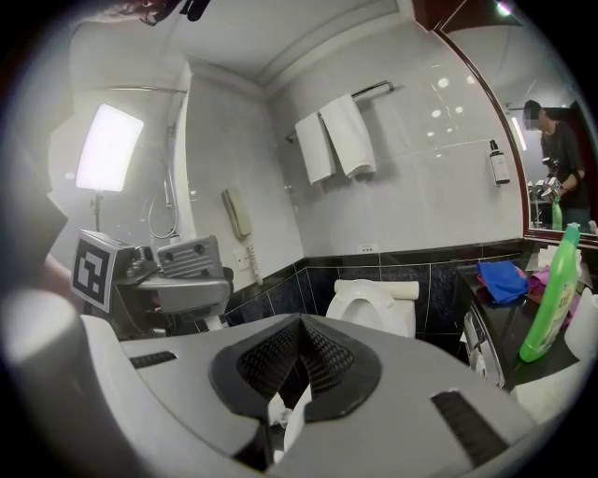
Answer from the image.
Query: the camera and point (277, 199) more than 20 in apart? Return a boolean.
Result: True
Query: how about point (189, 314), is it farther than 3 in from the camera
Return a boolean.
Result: True
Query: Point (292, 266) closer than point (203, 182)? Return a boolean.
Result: False
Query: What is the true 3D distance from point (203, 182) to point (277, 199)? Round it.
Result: It comes to 16 in.
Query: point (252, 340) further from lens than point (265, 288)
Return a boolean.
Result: False
